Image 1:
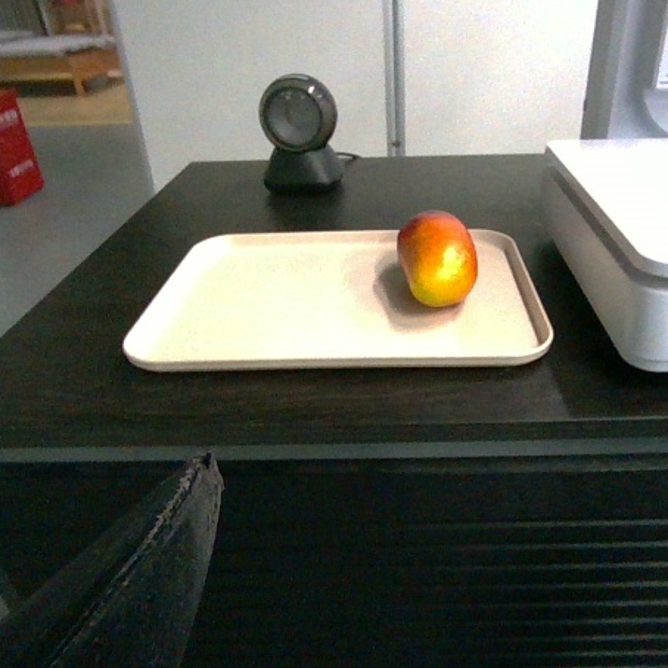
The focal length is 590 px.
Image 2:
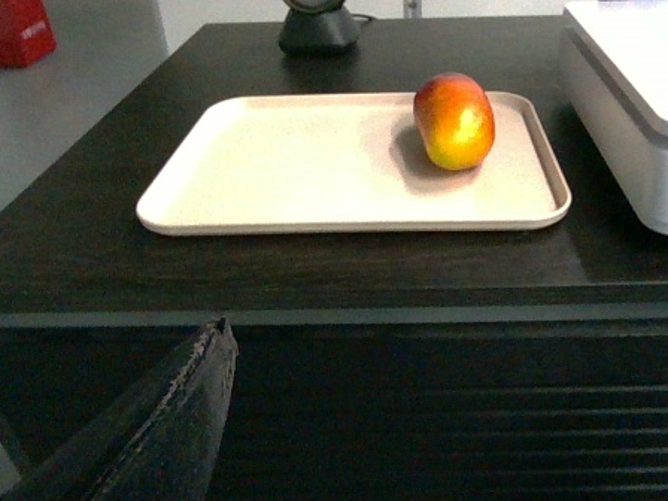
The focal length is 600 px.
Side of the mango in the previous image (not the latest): right.
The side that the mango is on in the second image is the right.
